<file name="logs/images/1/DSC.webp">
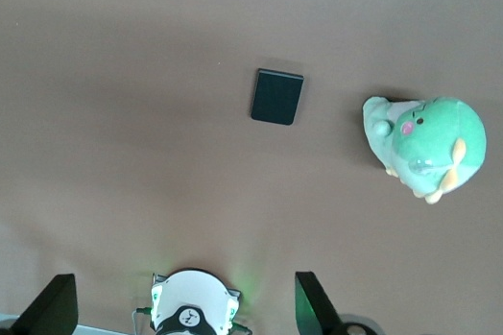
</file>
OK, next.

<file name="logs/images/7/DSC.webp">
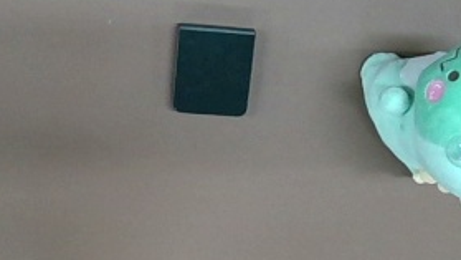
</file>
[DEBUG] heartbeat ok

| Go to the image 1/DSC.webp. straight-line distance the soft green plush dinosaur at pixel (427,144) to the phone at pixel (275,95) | 23.5 centimetres |
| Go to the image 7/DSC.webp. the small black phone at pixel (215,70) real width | 7.3 centimetres |
